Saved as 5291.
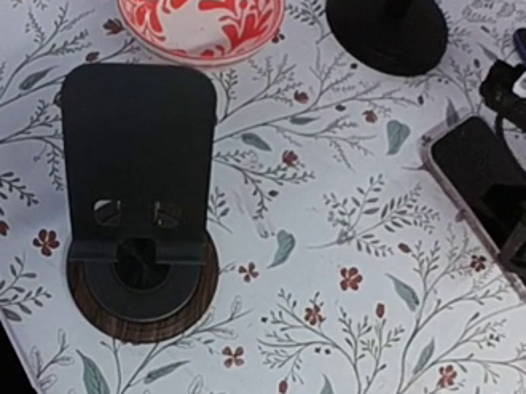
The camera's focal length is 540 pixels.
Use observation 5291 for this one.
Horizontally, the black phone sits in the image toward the right.
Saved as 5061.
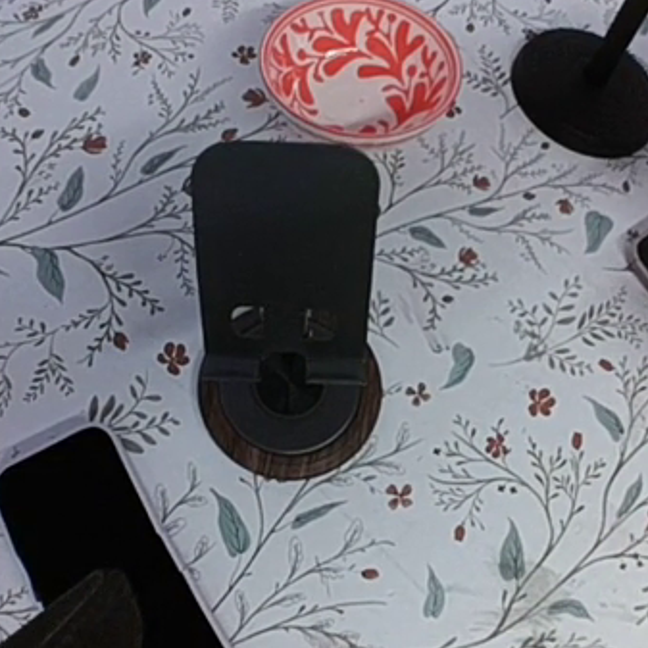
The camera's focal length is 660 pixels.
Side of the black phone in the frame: left.
